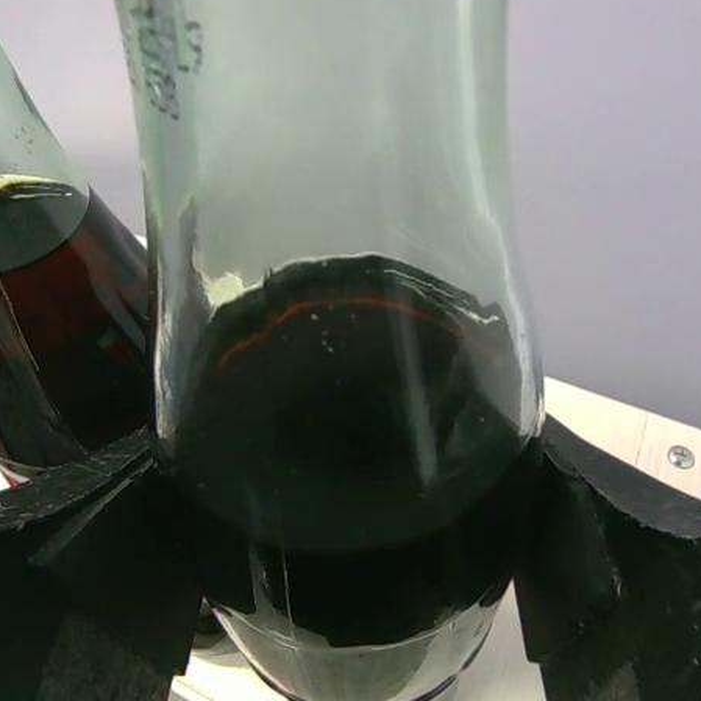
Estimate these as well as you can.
If I wanted my jaws lined up with the Coca-Cola bottle at (25,270), how far would I slide sideways?
[A] 57 millimeters to the left [B] 57 millimeters to the right
A
